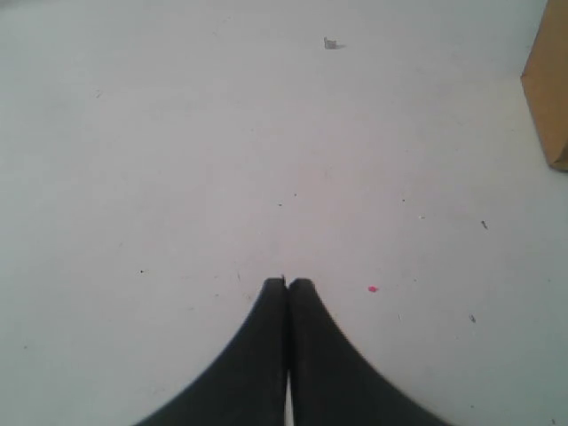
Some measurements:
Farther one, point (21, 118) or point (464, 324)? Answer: Point (21, 118).
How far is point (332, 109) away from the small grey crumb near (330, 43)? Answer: Approximately 10.4cm.
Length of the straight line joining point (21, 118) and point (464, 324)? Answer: Approximately 37.7cm.
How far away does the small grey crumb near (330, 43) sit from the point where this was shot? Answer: Approximately 42.5cm.
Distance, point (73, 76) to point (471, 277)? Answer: Approximately 38.7cm.
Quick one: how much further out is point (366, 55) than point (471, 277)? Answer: Approximately 16.9cm.
